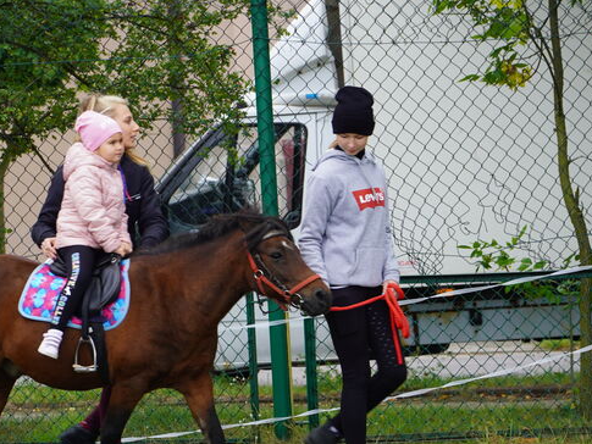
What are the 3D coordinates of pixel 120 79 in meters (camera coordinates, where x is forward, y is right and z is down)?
(13.64, -1.02, -0.83)

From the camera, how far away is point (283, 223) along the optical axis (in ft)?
35.1

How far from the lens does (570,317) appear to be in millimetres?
13842

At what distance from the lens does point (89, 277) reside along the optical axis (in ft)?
35.8

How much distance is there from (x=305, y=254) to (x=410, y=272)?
20.7ft

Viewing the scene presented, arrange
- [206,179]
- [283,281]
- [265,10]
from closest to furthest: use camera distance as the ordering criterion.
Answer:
[283,281], [265,10], [206,179]

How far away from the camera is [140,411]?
14572 millimetres

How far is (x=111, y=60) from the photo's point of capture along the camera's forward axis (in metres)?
13.5

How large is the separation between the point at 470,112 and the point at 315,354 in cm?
502

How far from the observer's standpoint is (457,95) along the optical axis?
18.1 m

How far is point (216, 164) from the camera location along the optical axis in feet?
49.8

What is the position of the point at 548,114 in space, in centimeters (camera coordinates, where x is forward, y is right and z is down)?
(1801, 194, -83)

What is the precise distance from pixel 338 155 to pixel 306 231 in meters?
0.41

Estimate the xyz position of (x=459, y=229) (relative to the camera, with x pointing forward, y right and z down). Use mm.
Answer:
(17920, 1247, 60)

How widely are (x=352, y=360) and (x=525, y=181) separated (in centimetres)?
752

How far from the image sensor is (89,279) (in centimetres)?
1090

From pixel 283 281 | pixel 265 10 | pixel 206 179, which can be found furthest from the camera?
pixel 206 179

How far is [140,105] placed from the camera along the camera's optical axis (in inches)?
547

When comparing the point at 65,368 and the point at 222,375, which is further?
the point at 222,375

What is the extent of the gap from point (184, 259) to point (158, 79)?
2729 mm

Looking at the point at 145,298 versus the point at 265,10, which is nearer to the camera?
the point at 145,298

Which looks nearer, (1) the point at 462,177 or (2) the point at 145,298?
(2) the point at 145,298

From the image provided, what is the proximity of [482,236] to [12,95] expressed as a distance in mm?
5515
